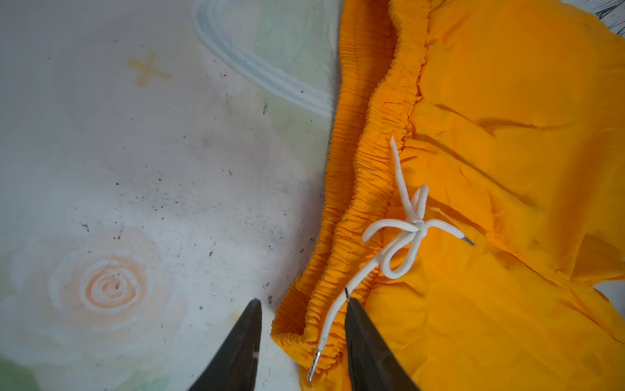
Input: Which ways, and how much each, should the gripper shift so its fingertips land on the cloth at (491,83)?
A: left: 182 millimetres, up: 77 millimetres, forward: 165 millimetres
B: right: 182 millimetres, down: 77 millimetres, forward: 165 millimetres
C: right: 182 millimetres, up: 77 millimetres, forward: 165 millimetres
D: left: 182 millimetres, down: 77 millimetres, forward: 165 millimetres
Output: C: right: 182 millimetres, up: 77 millimetres, forward: 165 millimetres
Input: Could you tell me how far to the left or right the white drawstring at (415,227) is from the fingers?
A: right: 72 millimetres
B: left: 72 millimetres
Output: A: right: 72 millimetres
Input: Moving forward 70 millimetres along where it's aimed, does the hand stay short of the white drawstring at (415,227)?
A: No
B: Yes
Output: A: No
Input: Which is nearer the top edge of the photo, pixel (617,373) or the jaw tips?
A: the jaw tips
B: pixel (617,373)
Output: A: the jaw tips
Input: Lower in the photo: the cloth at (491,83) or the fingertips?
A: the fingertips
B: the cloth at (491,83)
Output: A: the fingertips
